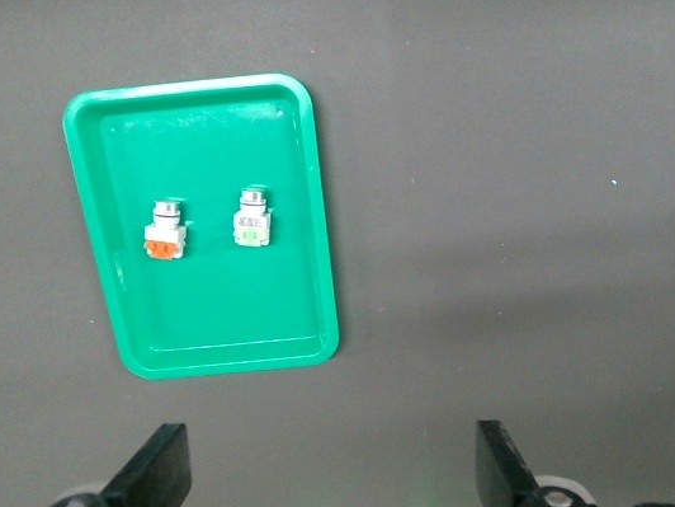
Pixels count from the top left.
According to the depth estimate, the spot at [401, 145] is 22 inches from the camera.
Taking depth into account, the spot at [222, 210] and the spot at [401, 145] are 9 inches apart.
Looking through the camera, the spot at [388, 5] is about 20 inches away.
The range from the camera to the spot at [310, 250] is 23 inches.
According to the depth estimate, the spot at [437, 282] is 23 inches from the camera.
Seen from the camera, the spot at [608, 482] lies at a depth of 26 inches.
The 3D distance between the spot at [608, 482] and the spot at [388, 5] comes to 27 inches.
